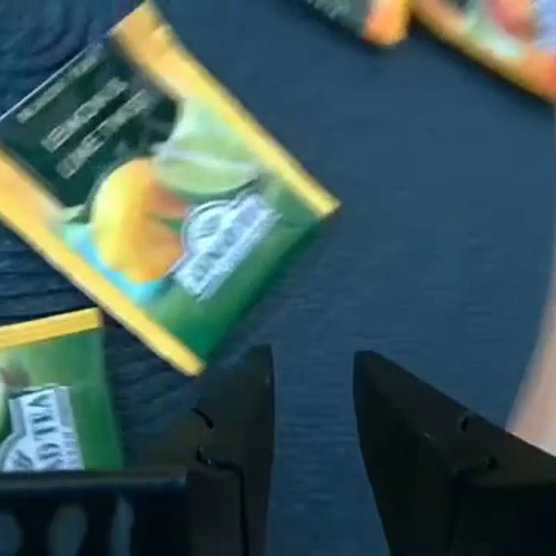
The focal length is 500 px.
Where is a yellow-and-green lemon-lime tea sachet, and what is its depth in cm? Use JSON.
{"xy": [127, 169], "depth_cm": 13.1}
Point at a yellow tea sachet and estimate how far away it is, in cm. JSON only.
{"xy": [515, 33], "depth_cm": 19.1}
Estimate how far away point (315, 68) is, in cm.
15.7
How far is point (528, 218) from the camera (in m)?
0.185
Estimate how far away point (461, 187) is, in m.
0.175
